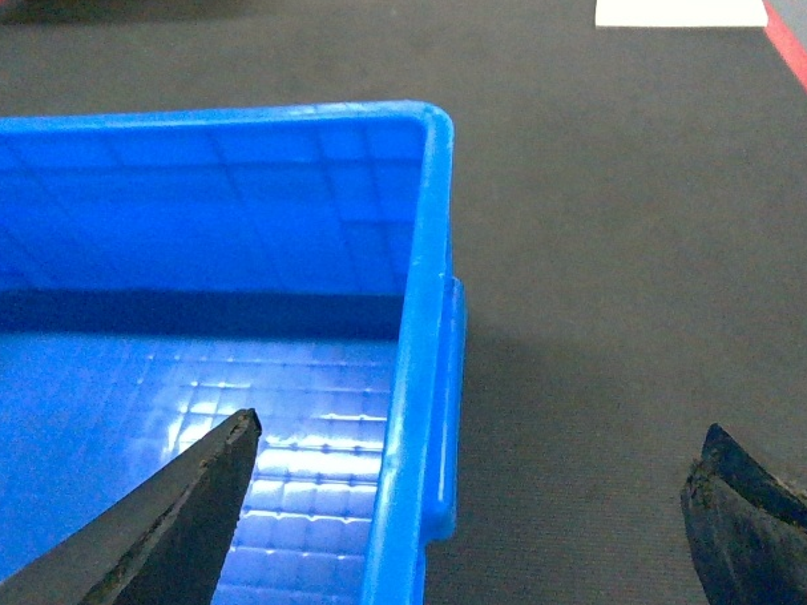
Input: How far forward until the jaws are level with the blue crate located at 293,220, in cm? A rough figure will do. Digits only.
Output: 25
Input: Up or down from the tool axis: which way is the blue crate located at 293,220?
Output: down
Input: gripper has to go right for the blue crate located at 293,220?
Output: No.
